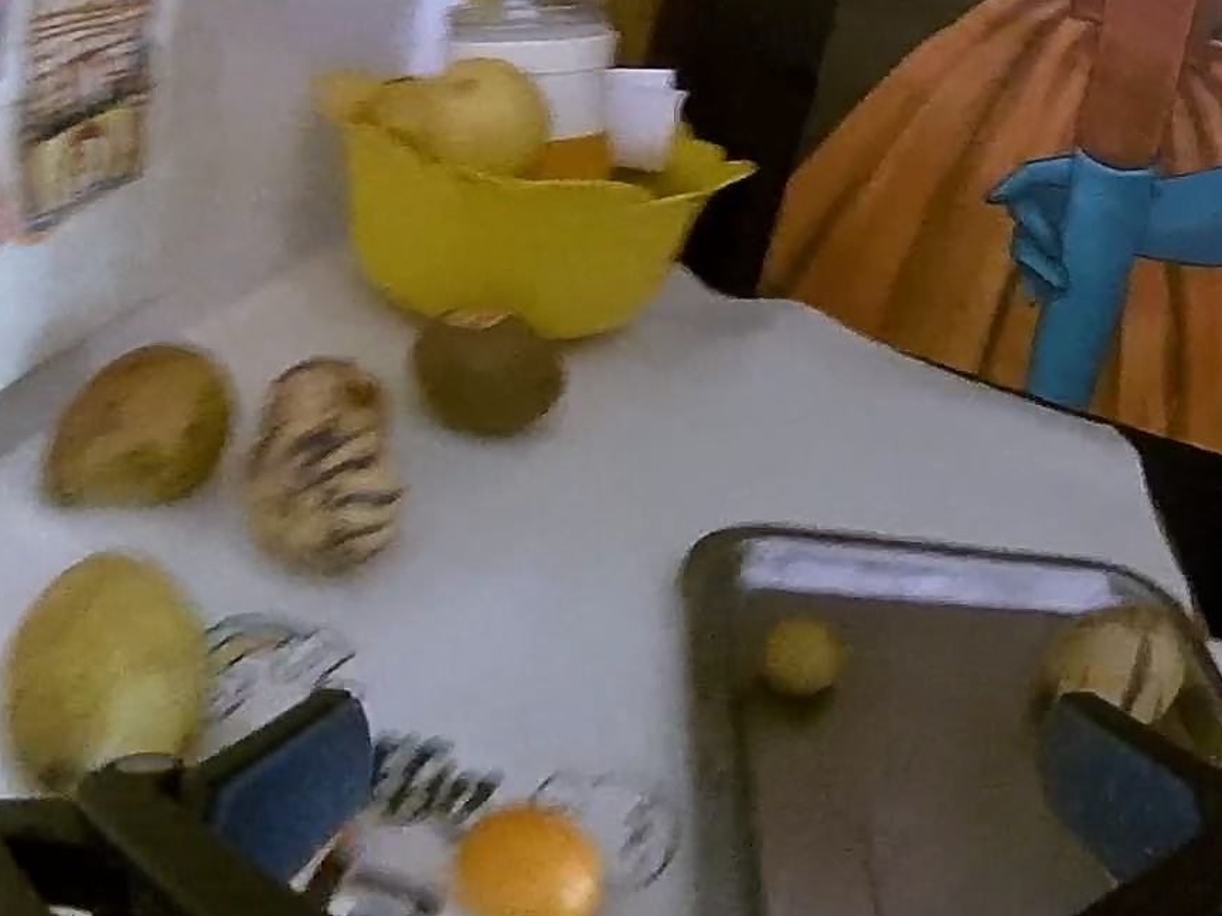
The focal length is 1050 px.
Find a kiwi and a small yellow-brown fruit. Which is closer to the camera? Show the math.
Kiwi: pixel (492, 373), depth ≈ 40.9 cm
Small yellow-brown fruit: pixel (799, 659), depth ≈ 32.5 cm
Comparison: 32.5 < 40.9
Closer: small yellow-brown fruit
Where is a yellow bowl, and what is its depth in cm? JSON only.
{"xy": [527, 245], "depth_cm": 44.8}
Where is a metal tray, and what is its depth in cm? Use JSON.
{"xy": [923, 882], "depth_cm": 27.3}
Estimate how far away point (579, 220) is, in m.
0.443
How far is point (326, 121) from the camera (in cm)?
50.7
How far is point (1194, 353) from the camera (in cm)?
83.0
